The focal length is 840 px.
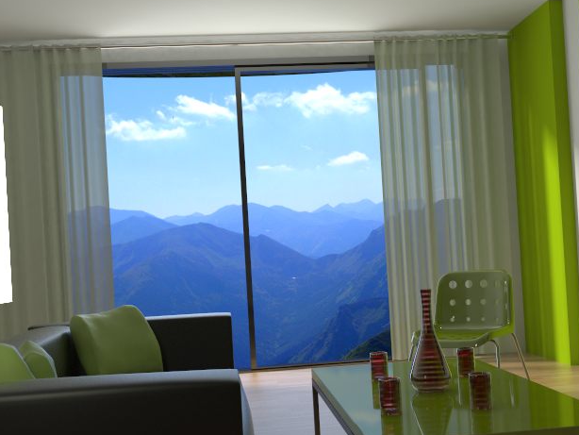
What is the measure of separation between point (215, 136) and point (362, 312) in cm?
351

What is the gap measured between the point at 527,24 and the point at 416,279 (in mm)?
2159

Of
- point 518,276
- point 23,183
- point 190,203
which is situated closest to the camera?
point 23,183

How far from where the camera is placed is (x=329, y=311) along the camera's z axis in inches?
505

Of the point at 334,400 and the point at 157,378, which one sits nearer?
the point at 157,378

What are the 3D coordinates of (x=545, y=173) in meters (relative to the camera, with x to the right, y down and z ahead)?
(1.91, -0.33, 6.19)

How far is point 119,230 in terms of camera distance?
12476 millimetres

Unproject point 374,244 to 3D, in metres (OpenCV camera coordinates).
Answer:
(1.31, 0.42, 12.76)

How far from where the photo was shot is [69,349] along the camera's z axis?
3939mm

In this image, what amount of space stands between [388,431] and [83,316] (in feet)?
6.33

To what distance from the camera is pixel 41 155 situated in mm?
6446

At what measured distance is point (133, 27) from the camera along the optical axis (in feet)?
20.5

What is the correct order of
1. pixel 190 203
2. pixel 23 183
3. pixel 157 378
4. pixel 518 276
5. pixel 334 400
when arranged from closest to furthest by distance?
pixel 157 378
pixel 334 400
pixel 23 183
pixel 518 276
pixel 190 203

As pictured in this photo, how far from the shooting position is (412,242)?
663cm

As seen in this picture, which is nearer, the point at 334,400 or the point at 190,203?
the point at 334,400

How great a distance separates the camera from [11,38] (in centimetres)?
637

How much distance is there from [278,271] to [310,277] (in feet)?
1.65

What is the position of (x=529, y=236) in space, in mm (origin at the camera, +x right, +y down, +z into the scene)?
(1910, 150, 6575)

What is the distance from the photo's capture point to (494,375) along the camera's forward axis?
352cm

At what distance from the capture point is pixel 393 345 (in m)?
6.59

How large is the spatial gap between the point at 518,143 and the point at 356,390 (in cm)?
395

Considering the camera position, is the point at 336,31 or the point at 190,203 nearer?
the point at 336,31

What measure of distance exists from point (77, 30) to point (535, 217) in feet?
12.2
